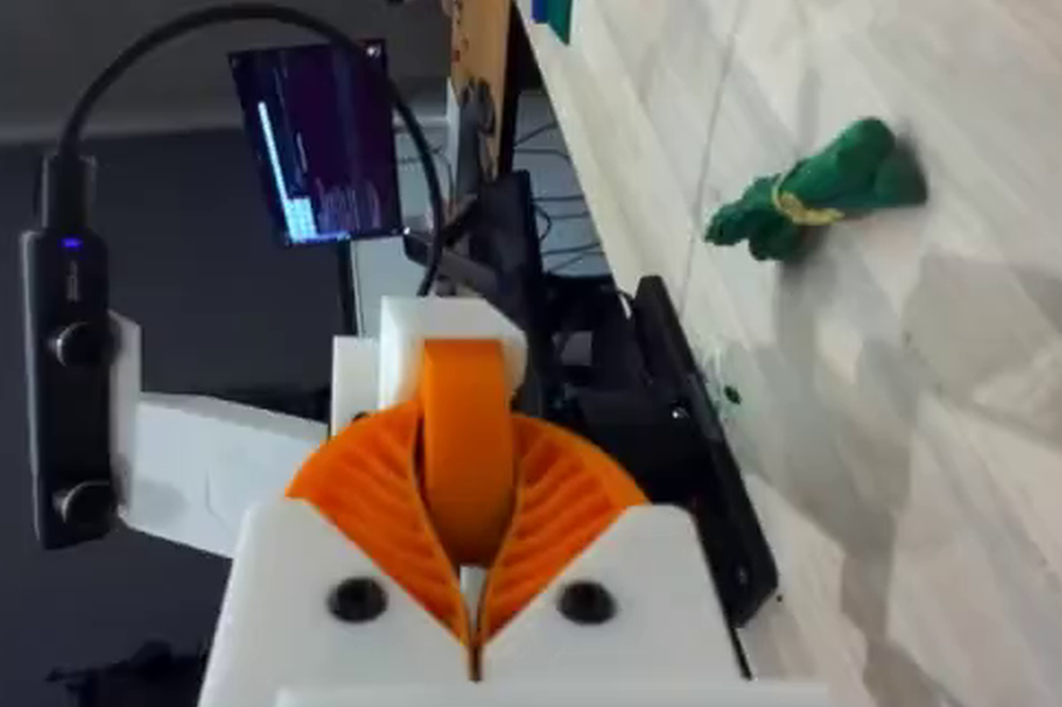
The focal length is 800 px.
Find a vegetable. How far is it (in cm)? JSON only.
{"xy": [817, 193], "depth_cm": 26.1}
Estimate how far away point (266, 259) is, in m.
2.63
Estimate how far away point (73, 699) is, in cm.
217.5
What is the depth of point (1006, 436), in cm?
22.7
